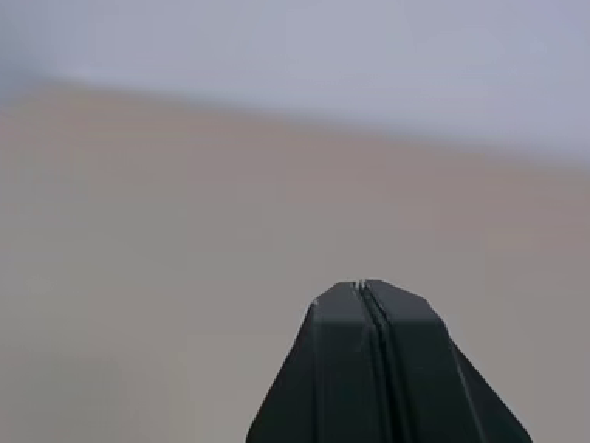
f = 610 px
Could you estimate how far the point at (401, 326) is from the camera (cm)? The point at (401, 326) sits about 7.7 cm away.
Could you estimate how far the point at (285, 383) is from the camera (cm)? Close to 7.2 cm.
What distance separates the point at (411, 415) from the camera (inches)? 2.5 in or so.
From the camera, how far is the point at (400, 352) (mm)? 73 mm from the camera.
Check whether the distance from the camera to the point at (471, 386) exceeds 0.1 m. no
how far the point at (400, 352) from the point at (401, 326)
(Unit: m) Roughly 0.005 m in a straight line.
